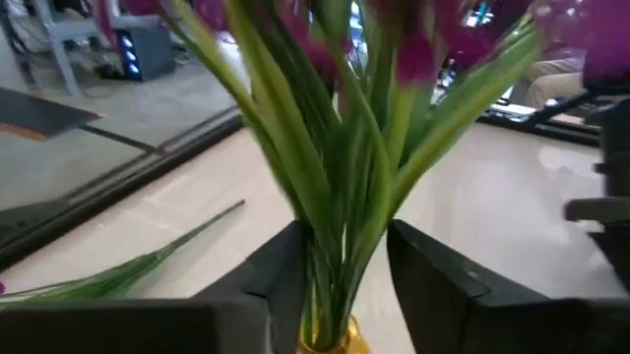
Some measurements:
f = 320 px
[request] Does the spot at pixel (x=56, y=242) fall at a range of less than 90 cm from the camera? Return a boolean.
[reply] true
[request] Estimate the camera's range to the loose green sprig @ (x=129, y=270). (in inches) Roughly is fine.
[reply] I'd estimate 12 in.
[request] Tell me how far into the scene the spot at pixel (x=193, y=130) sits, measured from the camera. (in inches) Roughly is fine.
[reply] Somewhere near 89 in.
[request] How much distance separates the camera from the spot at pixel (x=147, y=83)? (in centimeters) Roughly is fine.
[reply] Around 295 cm.
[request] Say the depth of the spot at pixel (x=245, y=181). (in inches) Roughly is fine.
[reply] It's roughly 18 in from the lens.
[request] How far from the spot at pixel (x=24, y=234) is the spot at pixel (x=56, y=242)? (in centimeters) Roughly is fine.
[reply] That's roughly 3 cm.
